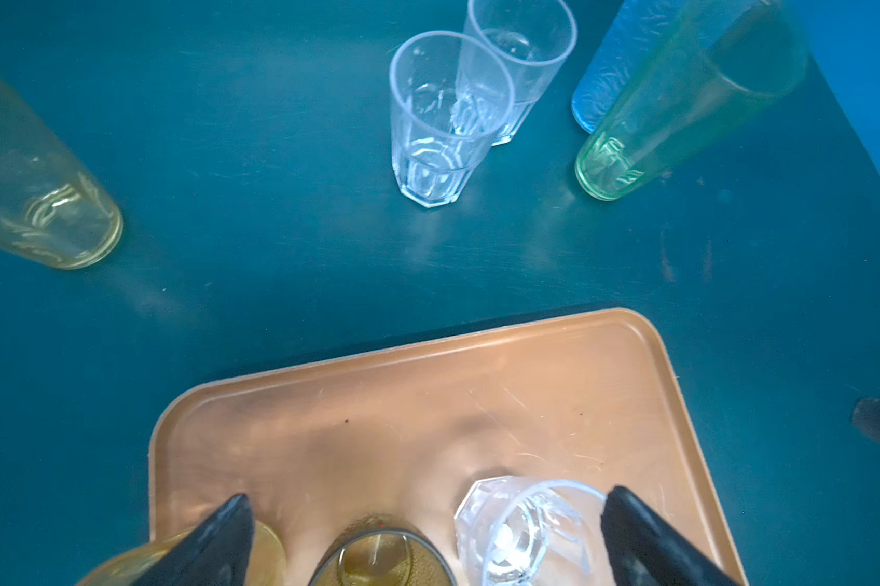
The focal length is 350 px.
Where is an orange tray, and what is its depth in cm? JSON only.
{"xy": [347, 437], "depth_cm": 24.1}
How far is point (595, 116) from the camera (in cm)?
33.7
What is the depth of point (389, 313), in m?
0.272
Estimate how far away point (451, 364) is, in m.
0.266
